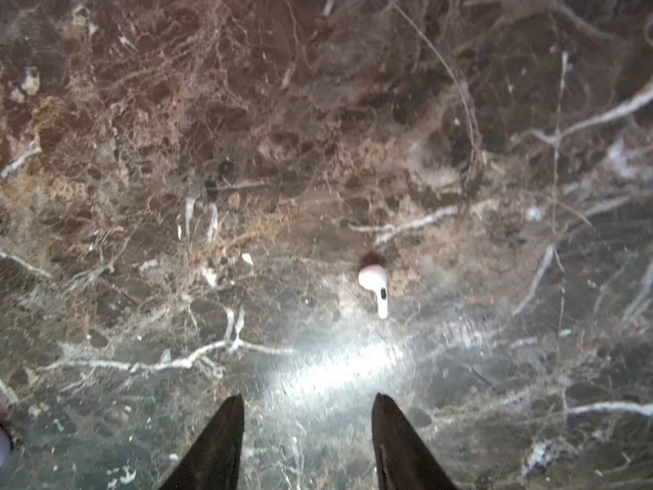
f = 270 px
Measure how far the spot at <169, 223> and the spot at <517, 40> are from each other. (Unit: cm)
The distance is about 22 cm.

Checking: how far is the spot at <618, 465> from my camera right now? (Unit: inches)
Its depth is about 7 in.

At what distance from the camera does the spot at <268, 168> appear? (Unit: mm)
About 167 mm from the camera.

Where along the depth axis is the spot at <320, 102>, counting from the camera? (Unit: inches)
Depth: 6 in.

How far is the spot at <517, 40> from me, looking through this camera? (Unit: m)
That's 0.15 m.

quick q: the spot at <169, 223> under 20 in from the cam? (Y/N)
Y.

